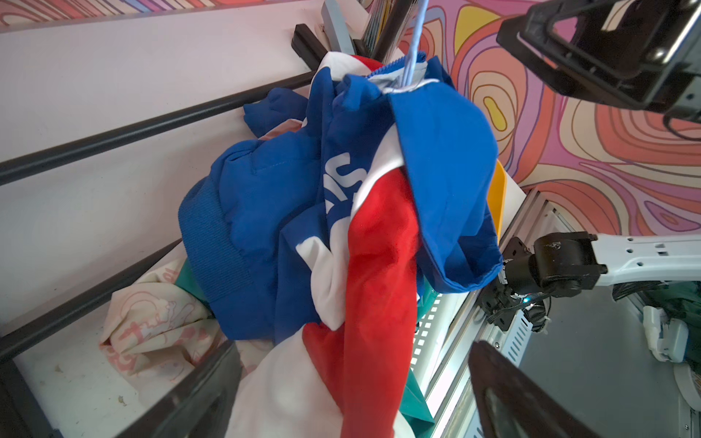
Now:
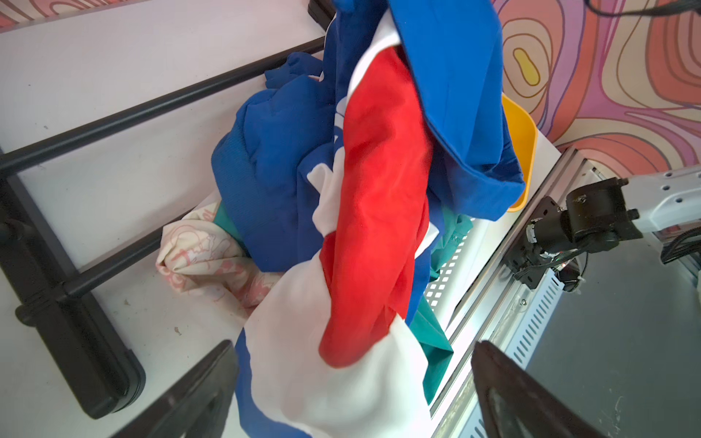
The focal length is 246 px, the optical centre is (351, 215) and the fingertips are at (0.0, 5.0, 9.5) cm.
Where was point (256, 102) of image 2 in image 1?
[235, 156]
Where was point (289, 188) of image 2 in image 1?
[269, 252]
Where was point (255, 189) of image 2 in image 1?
[228, 251]
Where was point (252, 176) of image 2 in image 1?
[225, 236]
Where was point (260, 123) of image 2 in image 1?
[240, 182]
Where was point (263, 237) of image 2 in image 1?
[234, 303]
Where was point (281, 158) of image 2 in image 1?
[261, 220]
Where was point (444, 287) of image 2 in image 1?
[424, 342]
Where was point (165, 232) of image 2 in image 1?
[115, 299]
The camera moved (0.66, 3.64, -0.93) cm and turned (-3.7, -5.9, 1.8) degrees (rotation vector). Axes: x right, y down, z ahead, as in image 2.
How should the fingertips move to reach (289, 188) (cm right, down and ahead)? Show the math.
In image 1: (269, 252)
Lens distortion: small, but non-square pixels can throw off triangulation
Depth by eye ≈ 20.0 cm
Right of the camera ≈ -5.1 cm
Down from the camera ≈ -2.0 cm
From the fingertips = (right, down, depth) − fingertips = (-5.1, -2.0, 20.0) − (0.0, 5.0, 9.5) = (-5.1, -7.0, 10.5) cm
Between the fingers? no
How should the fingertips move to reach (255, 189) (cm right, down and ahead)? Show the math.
In image 1: (228, 251)
Lens distortion: small, but non-square pixels can throw off triangulation
Depth by eye ≈ 21.1 cm
Right of the camera = (x − centre x) × depth / focal length = (255 − 351) × 21.1 / 246 = -8.2 cm
Down from the camera = (y − centre y) × depth / focal length = (189 − 215) × 21.1 / 246 = -2.2 cm
From the fingertips = (right, down, depth) − fingertips = (-8.2, -2.2, 21.1) − (0.0, 5.0, 9.5) = (-8.2, -7.2, 11.6) cm
Between the fingers? no
